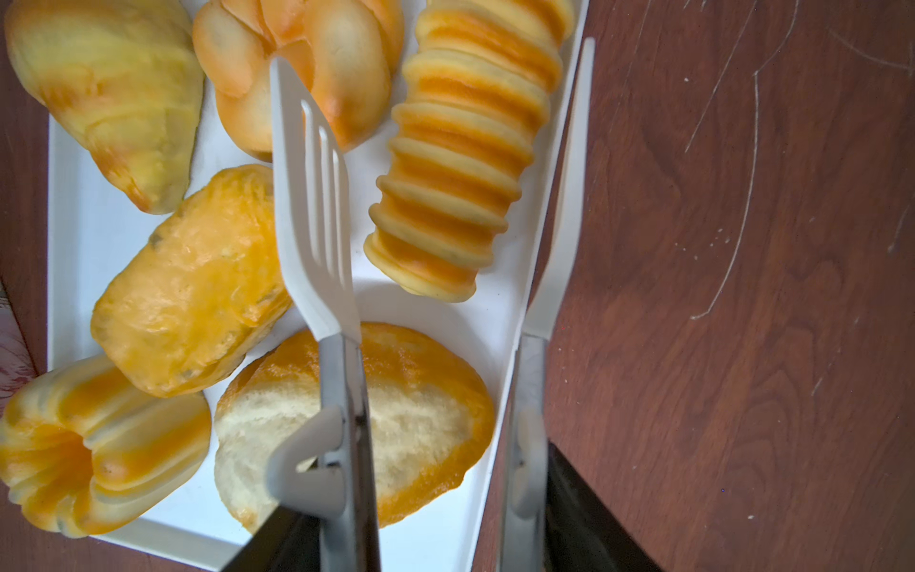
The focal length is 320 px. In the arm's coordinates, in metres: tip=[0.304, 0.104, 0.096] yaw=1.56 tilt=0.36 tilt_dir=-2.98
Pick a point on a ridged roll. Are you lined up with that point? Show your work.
Ridged roll: pixel (460, 164)
Where the gripper would land: (450, 391)
Offset right in the image: about 0.003 m
Offset up in the image: about 0.089 m
Image right, in the arm's axes = (cos(yaw), sin(yaw)) = (cos(1.56), sin(1.56)) = (0.011, 1.000)
Image up, in the arm's axes = (-sin(yaw), cos(yaw)) = (-1.000, 0.011)
Move = offset right * image right + offset up * image up = 0.003 * (0.011, 1.000) + 0.089 * (-1.000, 0.011) = (-0.089, 0.004) m
New position = tip + move = (0.304, 0.104) + (-0.089, 0.004) = (0.215, 0.108) m
Length of the move = sqrt((-0.089)^2 + 0.004^2) = 0.089 m
Lined up (within 0.02 m)? 0.089 >= 0.02, so no
